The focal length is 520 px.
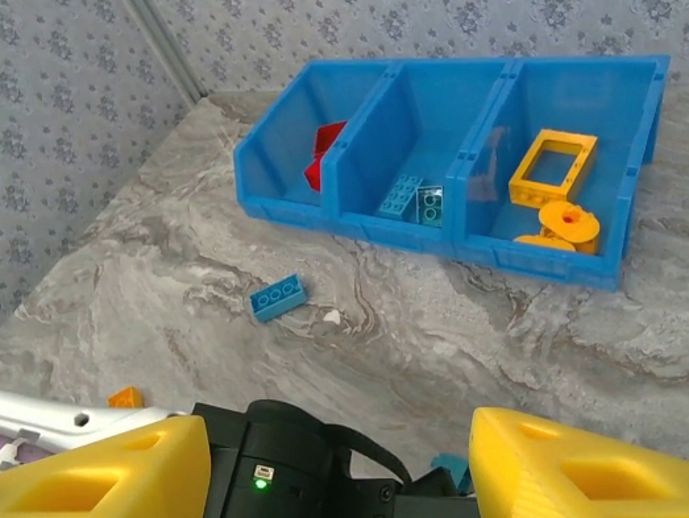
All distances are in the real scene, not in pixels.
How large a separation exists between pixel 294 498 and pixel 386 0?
0.715 meters

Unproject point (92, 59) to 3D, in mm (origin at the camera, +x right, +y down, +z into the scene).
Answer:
(-445, -351, 880)

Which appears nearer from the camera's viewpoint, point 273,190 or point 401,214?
point 401,214

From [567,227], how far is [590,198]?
0.079 meters

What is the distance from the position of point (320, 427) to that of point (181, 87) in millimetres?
976

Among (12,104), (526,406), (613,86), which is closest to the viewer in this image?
(526,406)

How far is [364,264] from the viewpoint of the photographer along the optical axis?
2.025 feet

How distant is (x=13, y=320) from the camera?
0.765 meters

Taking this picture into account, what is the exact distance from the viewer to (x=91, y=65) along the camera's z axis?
2.885ft

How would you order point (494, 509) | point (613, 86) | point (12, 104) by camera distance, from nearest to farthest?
point (494, 509) < point (613, 86) < point (12, 104)

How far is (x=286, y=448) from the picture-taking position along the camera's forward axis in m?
0.215

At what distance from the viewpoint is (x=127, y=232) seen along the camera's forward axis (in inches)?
32.18

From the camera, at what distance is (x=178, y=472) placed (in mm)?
79

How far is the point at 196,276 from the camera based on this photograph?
2.289 ft

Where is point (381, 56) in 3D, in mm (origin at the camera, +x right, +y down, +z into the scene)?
(59, -326, 816)

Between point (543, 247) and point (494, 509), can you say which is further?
point (543, 247)

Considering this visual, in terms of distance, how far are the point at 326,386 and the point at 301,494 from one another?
0.323 meters

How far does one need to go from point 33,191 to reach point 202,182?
283mm

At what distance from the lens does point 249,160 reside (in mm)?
667

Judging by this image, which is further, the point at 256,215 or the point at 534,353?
the point at 256,215

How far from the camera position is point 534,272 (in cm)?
50.0

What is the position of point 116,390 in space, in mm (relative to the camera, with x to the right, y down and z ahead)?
(-274, 158, 615)

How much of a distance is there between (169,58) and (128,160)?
0.729 ft
